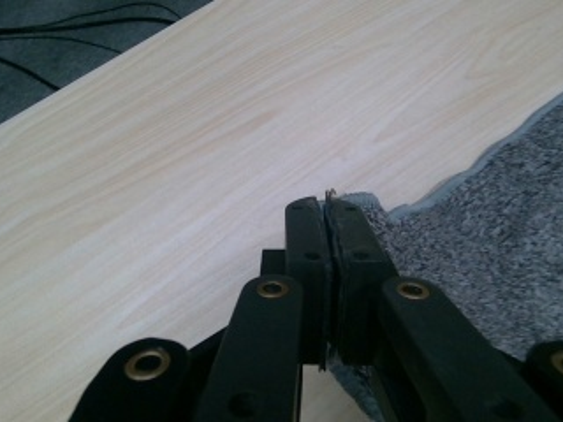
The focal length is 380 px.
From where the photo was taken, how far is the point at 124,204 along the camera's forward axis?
9.12 inches

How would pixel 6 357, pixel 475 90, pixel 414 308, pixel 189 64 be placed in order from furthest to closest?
pixel 189 64
pixel 475 90
pixel 6 357
pixel 414 308

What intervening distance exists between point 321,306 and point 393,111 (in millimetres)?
182

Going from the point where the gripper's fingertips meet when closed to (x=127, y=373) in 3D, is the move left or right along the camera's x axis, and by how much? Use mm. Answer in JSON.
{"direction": "left", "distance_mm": 35}

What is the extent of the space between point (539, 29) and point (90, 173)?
30.2 centimetres

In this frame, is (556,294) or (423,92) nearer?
(556,294)

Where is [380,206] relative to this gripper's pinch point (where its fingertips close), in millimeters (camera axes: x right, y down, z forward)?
(42, -10, 94)

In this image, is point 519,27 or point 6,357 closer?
point 6,357

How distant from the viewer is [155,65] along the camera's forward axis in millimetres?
272

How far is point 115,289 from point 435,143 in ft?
0.656

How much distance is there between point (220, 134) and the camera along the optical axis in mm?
242

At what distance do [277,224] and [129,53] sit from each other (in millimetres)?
176

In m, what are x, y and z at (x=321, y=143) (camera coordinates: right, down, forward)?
(0.024, -0.041, 0.230)

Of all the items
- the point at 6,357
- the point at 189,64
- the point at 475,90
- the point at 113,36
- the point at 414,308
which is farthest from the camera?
the point at 113,36

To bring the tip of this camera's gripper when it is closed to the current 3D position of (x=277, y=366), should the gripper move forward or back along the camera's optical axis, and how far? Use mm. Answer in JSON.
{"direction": "back", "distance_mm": 58}

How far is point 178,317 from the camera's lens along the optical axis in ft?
0.663

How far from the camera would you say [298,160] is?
0.228m

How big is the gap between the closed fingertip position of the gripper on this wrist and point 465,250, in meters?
0.115

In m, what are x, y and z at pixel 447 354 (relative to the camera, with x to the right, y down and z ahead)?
(0.025, 0.022, 0.057)

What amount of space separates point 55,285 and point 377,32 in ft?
0.842

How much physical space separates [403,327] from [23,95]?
1.368 meters

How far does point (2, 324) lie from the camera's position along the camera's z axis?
0.213m

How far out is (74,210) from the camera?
23.4 centimetres

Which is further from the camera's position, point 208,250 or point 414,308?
point 208,250

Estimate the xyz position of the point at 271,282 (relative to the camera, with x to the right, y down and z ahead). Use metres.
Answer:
(-0.002, 0.014, 0.076)

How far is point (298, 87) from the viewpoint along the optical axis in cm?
24.9

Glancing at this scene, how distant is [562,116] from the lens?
213mm
